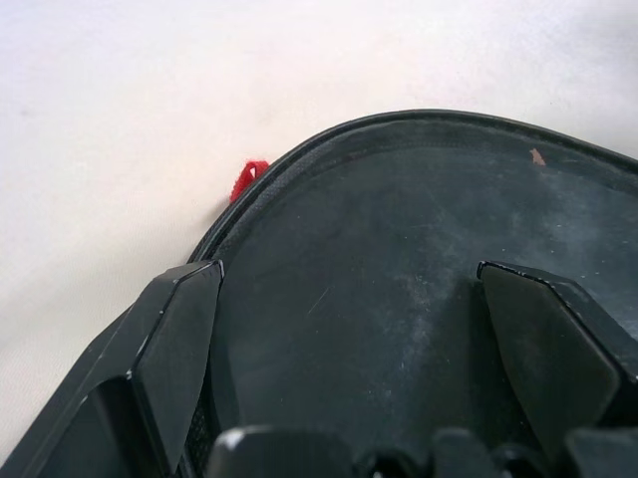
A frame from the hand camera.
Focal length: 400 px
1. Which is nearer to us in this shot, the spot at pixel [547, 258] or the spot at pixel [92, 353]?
the spot at pixel [92, 353]
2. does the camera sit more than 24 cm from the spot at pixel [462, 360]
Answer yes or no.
no
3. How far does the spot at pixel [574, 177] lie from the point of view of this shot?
13.5 cm
